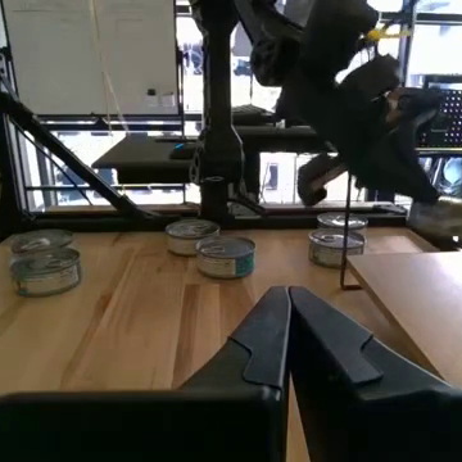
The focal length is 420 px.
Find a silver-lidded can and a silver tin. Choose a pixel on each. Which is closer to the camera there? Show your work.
Silver-lidded can: at (226, 252), depth ≈ 58.2 cm
Silver tin: at (46, 271), depth ≈ 51.8 cm
Comparison: 51.8 < 58.2
Answer: silver tin
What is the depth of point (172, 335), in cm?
43.7
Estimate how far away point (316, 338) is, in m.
0.077
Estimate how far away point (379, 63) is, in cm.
37.4
